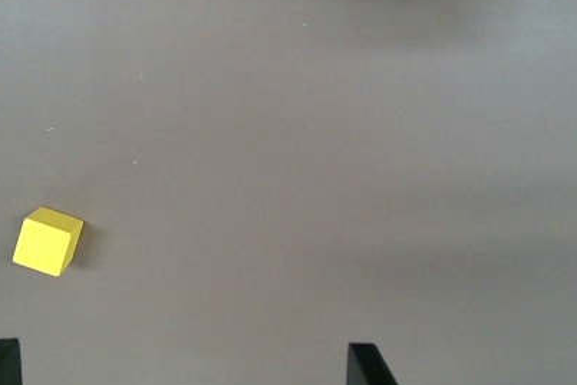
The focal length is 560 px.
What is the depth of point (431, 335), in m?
0.618
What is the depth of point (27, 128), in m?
0.584
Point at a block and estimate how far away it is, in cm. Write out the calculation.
Location: (48, 237)
Edges: (38, 269), (56, 212)
Apparent size = √((56 - 38)² + (269 - 212)²) = 60 px
True size ≈ 6.2 cm
Distance from the camera = focal length · true size / apparent size = 560 · 6.2 / 60 = 57.9 cm
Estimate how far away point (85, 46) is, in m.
0.569
